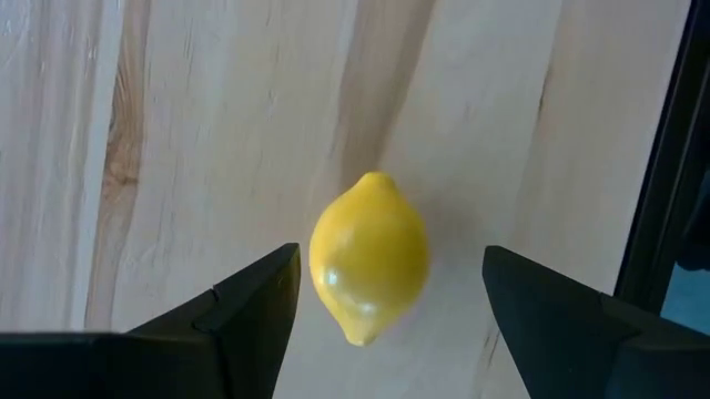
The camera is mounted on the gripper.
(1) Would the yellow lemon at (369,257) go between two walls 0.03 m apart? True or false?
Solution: false
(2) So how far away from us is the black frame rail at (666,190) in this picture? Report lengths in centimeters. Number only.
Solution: 15.3
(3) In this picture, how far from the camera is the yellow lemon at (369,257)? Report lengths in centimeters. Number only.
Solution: 11.7
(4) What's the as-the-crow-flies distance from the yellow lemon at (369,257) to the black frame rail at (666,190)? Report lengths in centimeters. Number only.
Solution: 13.5
